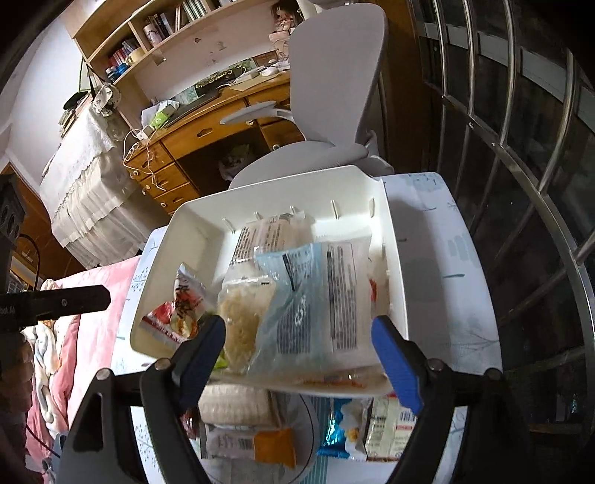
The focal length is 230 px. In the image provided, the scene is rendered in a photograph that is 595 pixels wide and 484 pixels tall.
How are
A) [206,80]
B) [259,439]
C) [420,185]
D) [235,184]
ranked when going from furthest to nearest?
1. [206,80]
2. [235,184]
3. [420,185]
4. [259,439]

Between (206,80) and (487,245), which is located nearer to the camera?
(487,245)

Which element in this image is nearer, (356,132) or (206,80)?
(356,132)

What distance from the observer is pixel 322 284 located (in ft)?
0.696

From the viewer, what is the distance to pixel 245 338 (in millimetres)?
230

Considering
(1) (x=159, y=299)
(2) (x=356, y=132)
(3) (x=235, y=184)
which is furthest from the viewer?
(3) (x=235, y=184)

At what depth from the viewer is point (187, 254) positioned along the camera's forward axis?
1.154 ft

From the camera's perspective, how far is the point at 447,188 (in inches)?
12.22

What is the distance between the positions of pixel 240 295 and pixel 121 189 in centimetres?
139.4

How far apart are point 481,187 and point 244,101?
902 millimetres

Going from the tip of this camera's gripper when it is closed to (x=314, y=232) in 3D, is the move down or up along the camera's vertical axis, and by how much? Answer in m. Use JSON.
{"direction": "up", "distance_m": 0.071}

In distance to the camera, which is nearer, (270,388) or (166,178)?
(270,388)

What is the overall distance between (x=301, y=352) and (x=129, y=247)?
6.105ft

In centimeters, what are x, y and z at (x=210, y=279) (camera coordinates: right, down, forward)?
(-14.5, 3.9, 35.8)

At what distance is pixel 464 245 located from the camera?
0.253 metres

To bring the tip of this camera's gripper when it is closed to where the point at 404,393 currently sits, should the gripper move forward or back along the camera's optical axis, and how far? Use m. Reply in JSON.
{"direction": "back", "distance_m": 0.060}

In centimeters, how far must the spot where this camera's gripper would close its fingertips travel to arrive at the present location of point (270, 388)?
7.8

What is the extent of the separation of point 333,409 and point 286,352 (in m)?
0.089

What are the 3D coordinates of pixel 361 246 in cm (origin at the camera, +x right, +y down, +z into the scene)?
(6.7, -1.0, 23.2)

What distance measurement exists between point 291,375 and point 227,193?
0.867ft

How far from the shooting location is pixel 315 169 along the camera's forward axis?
40.5cm

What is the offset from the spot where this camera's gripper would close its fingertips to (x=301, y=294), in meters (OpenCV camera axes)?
(0.002, 0.000, 0.081)

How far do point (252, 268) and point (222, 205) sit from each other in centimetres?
13.0

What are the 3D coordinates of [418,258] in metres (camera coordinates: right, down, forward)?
(0.158, 0.004, 0.268)

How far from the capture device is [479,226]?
41.1 centimetres

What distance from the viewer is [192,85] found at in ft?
3.463

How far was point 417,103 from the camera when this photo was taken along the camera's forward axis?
0.510 meters
